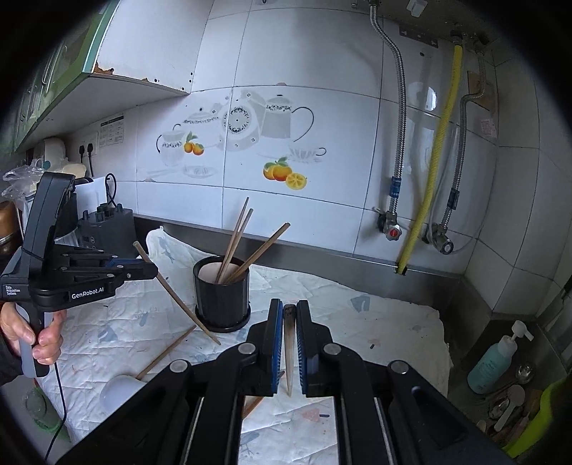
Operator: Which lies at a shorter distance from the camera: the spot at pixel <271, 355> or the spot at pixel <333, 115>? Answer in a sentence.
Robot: Measured from the camera, the closer of the spot at pixel <271, 355> and the spot at pixel <333, 115> is the spot at pixel <271, 355>.
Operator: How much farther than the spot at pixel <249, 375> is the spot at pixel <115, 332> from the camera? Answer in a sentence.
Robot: Along the viewing axis, the spot at pixel <115, 332> lies beyond the spot at pixel <249, 375> by 23.0 cm.
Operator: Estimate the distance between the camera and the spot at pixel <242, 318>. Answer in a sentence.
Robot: The range from the camera to the spot at pixel <242, 318> is 39.2 cm.
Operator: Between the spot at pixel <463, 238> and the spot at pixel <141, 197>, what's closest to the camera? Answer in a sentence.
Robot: Of the spot at pixel <141, 197> and the spot at pixel <463, 238>, the one nearer the lens is the spot at pixel <463, 238>.
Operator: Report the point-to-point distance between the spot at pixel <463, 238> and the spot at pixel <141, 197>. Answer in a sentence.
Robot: The spot at pixel <463, 238> and the spot at pixel <141, 197> are 90.5 cm apart.
